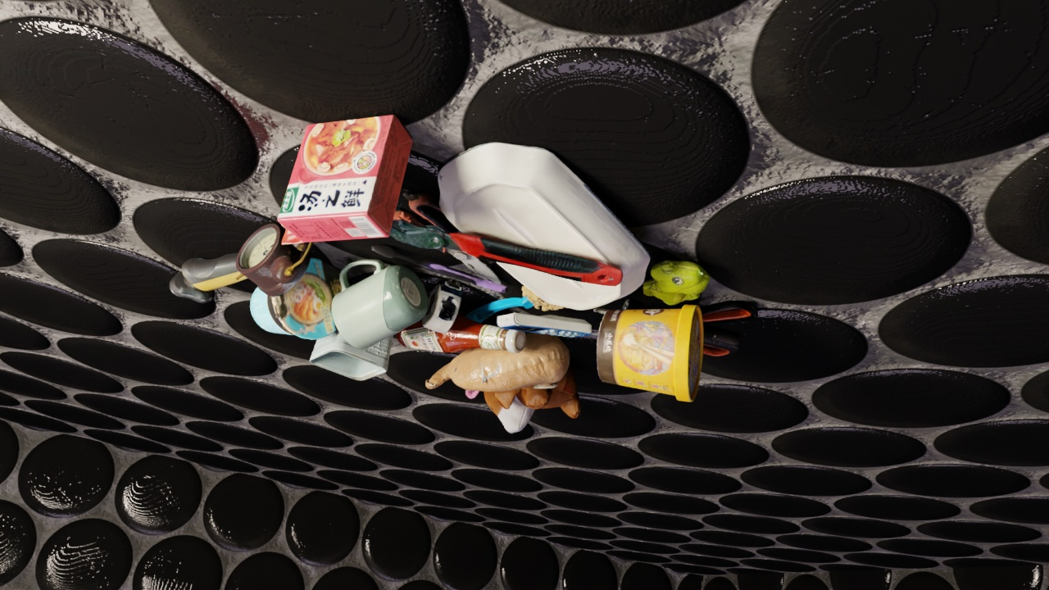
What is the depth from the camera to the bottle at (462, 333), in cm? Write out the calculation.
Edges: (397, 337), (525, 335)
Actual size across the line of sight ~ 18.3 cm
Size in pixels = sqrt((525 - 397)**2 + (337 - 335)**2) = 128 px
Focal length ~ 750 px
Depth = focal length * actual size / size in pixels = 750 * 18.3 / 128 = 107.2 cm
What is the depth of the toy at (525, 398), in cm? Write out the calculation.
Edges: (492, 413), (577, 393)
Actual size across the line of sight ~ 14.5 cm
Size in pixels = sqrt((577 - 492)**2 + (413 - 393)**2) = 87 px
Depth = focal length * actual size / size in pixels = 750 * 14.5 / 87 = 125.0 cm
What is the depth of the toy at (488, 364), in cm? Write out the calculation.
Edges: (426, 381), (569, 354)
Actual size across the line of sight ~ 21.5 cm
Size in pixels = sqrt((569 - 426)**2 + (381 - 354)**2) = 146 px
Depth = focal length * actual size / size in pixels = 750 * 21.5 / 146 = 110.4 cm
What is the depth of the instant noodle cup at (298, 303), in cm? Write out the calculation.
Edges: (250, 298), (333, 297)
Actual size across the line of sight ~ 11.5 cm
Size in pixels = sqrt((333 - 250)**2 + (298 - 297)**2) = 83 px
Depth = focal length * actual size / size in pixels = 750 * 11.5 / 83 = 103.9 cm
